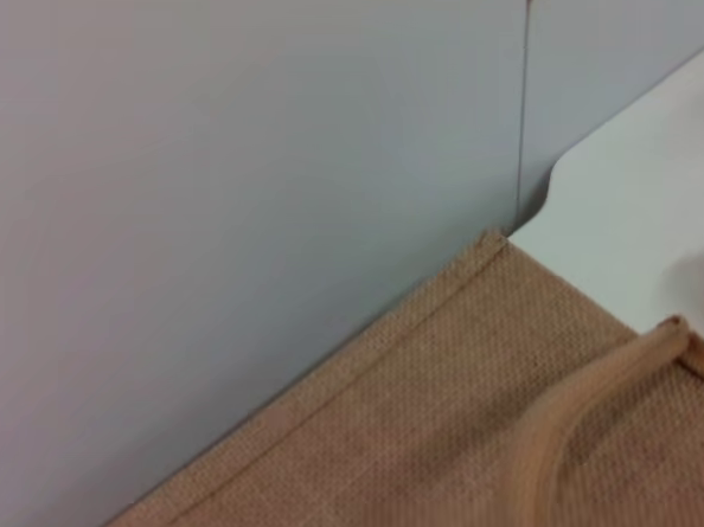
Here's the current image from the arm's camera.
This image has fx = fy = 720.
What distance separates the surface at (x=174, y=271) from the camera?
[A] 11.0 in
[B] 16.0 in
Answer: A
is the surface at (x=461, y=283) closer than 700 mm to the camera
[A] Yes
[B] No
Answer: A
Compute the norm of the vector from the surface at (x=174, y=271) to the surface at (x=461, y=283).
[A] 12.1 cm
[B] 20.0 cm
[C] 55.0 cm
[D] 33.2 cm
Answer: A
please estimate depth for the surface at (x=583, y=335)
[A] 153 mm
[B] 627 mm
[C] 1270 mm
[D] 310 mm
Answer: D
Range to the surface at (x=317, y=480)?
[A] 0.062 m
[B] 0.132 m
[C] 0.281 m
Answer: C
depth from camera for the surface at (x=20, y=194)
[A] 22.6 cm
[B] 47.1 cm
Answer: A
